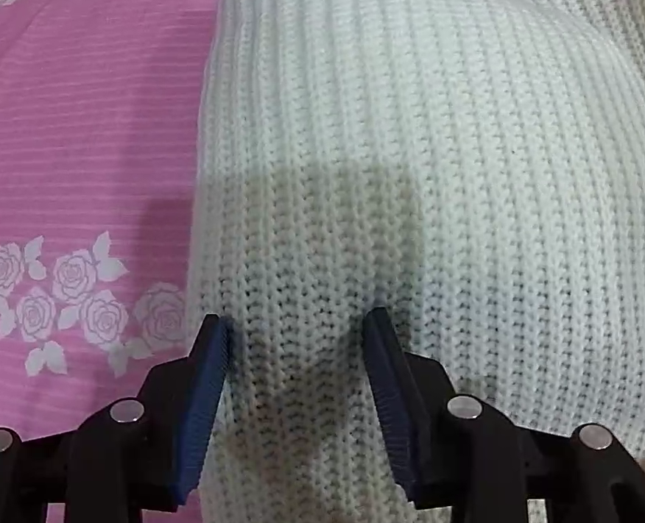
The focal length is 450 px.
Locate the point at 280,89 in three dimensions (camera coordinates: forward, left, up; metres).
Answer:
(0.132, 0.013, 0.052)

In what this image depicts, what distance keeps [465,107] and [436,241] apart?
4.4 cm

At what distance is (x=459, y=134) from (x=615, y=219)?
61 mm

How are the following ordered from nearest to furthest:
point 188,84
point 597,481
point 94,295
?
point 597,481 → point 94,295 → point 188,84

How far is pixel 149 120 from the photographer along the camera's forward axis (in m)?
0.192

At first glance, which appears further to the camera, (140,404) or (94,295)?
(94,295)

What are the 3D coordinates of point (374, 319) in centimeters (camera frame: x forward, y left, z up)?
(11.5, -1.3, -1.5)

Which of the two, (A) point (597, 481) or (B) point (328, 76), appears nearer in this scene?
(A) point (597, 481)

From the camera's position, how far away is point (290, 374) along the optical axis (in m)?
0.121

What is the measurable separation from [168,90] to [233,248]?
0.383 feet

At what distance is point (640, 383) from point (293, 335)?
115 mm

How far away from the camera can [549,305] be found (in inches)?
4.75

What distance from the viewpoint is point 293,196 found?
12.5 cm

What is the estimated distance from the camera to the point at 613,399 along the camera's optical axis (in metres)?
0.120

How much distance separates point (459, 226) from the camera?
0.402 ft

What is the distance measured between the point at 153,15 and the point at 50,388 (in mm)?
199

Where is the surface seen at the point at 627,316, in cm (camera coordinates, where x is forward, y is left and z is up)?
(12.3, -9.8, -2.1)

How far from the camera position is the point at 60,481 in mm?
65

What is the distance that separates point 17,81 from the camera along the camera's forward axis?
197mm

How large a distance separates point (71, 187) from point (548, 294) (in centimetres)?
19.2

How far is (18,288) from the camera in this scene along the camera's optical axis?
168 mm

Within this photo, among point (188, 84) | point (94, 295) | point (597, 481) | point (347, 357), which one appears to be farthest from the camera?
point (188, 84)

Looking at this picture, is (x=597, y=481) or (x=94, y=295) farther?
(x=94, y=295)
